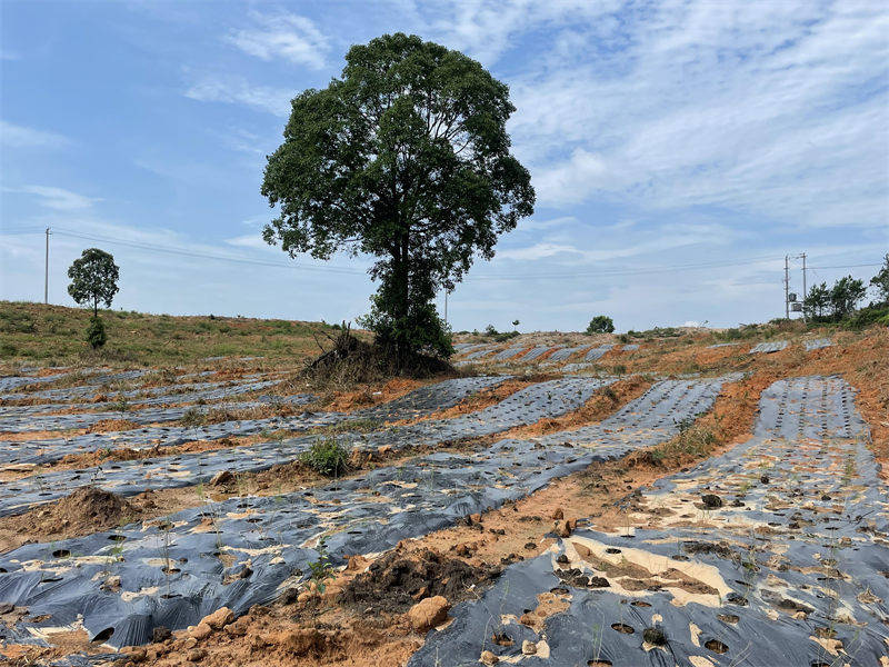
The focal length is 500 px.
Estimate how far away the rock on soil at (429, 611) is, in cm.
258.6
